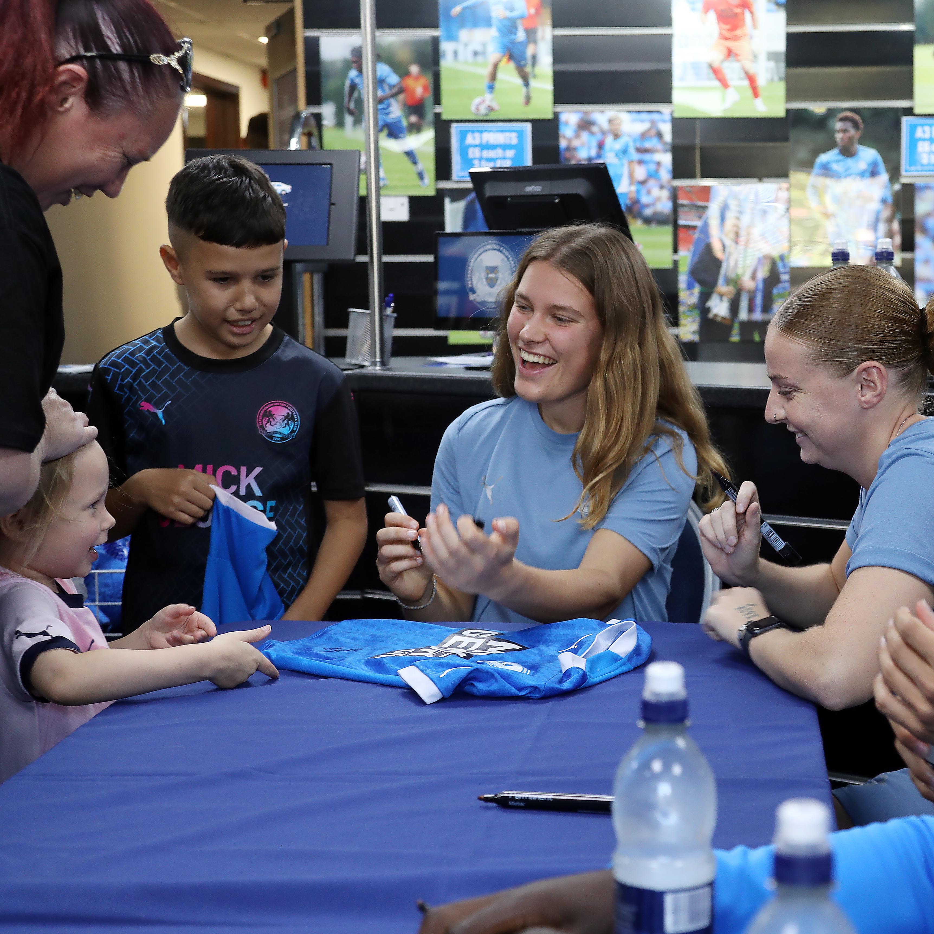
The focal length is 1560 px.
From the viewpoint of this photo, the black permanent marker @ column 551, row 801 is 1.46 meters away.
From the viewpoint of this photo, point column 24, row 0 is 1.57 meters away.
From the viewpoint of this photo, point column 879, row 223 is 5.22 meters away.
From the viewpoint of this photo, the red-haired woman's glasses on head @ column 153, row 59 is 1.66 meters away.
From the viewpoint of this photo, the computer monitor on stand @ column 308, row 226 is 3.48 meters away.
